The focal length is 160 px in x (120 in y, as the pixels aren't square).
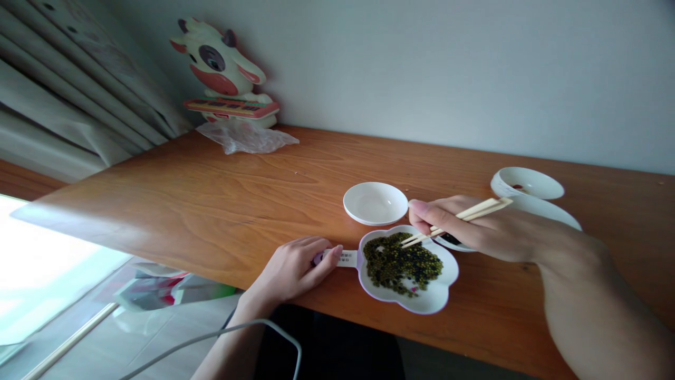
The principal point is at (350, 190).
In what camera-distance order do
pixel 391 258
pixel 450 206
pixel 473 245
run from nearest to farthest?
pixel 473 245 → pixel 450 206 → pixel 391 258

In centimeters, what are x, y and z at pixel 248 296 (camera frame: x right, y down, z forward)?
(-13.1, 18.1, 21.0)

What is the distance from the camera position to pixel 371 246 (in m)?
0.28

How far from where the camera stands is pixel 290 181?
0.41 meters

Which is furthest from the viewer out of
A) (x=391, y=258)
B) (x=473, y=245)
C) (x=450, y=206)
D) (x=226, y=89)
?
(x=226, y=89)

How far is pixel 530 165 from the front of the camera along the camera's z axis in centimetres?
46.5

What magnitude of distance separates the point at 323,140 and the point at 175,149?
45.5 centimetres

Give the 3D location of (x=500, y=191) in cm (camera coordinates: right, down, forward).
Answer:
(32.2, 0.1, 35.0)

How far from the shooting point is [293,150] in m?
0.50

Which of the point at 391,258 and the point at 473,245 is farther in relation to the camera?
the point at 391,258

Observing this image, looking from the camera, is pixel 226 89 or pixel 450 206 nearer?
pixel 450 206

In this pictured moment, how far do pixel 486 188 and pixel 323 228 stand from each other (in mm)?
410

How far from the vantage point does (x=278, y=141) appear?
49.2 cm

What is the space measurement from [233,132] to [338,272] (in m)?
0.57

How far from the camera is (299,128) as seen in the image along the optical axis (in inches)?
23.81

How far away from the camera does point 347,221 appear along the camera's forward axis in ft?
1.07

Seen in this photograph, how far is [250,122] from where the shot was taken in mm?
496

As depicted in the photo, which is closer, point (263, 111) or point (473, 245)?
point (473, 245)

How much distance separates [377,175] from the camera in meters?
0.42

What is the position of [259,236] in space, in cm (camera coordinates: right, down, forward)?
(-16.8, 11.1, 30.1)

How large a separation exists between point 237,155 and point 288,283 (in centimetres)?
47.6

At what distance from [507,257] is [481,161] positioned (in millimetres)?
461

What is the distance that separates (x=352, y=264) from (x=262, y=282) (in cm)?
12.2
